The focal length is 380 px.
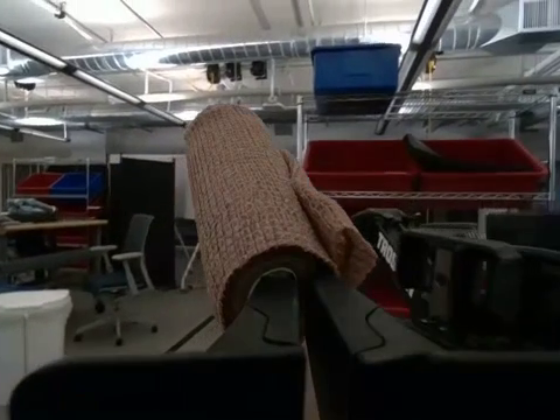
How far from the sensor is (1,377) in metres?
2.177

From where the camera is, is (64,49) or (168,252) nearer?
(64,49)

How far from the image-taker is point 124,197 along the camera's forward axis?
426.8 centimetres

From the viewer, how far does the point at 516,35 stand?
3.301m

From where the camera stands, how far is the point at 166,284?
4769 millimetres

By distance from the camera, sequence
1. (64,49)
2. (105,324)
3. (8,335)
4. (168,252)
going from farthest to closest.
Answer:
(168,252)
(64,49)
(105,324)
(8,335)

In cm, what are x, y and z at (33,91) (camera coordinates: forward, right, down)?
(496.9, -330.7, -158.6)

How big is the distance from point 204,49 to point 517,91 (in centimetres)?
338.2

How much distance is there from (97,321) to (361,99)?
9.724ft

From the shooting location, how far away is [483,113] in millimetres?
4302

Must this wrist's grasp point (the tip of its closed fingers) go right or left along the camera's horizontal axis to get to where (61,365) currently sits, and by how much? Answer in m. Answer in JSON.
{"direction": "left", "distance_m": 0.029}

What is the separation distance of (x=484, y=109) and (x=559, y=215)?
4.692m

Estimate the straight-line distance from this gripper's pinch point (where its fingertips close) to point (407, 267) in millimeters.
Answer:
115

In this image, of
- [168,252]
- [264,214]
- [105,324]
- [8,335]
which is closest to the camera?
[264,214]

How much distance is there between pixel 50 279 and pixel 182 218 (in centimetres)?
208.0

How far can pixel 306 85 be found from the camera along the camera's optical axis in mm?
4624

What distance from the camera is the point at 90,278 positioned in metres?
3.318

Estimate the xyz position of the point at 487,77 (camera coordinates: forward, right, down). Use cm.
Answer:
(405.3, 221.5, -141.7)

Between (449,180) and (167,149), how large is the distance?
446.3cm

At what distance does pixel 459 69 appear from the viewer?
4065 millimetres

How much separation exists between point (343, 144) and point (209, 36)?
7.882 ft

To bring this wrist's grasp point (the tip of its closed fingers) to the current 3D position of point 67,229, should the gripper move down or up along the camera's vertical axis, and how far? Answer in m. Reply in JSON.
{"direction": "down", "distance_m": 0.172}

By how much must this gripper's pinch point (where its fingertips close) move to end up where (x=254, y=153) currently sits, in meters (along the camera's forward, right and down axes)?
(0.020, -0.017, -0.039)

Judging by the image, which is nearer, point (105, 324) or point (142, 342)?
point (142, 342)

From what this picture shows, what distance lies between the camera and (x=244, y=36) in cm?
373.4

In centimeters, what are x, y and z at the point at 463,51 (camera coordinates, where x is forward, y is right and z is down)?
(367.2, 178.1, -153.3)

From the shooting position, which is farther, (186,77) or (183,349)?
(186,77)
